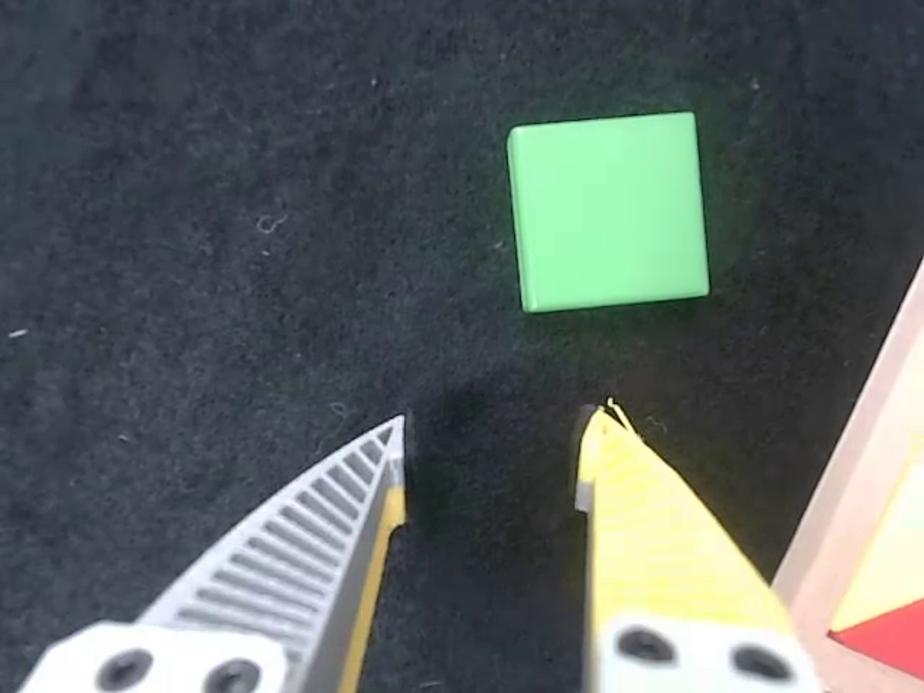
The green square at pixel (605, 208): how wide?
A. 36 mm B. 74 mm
A
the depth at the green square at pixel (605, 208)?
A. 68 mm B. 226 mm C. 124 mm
C
